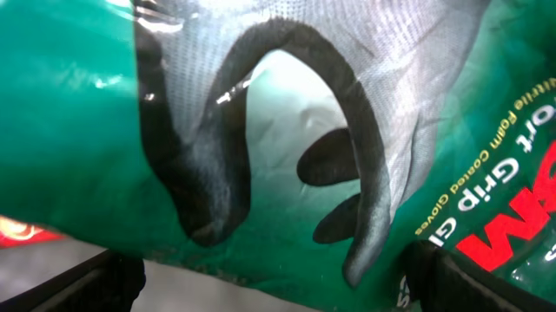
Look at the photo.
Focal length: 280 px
* **more remote of the surface at [367, 92] and the surface at [532, 230]:** surface at [532, 230]
* **real distance the surface at [396, 74] to the surface at [440, 51] (cm):** 1.5
* **distance camera to the surface at [376, 109] (cm):** 6.6
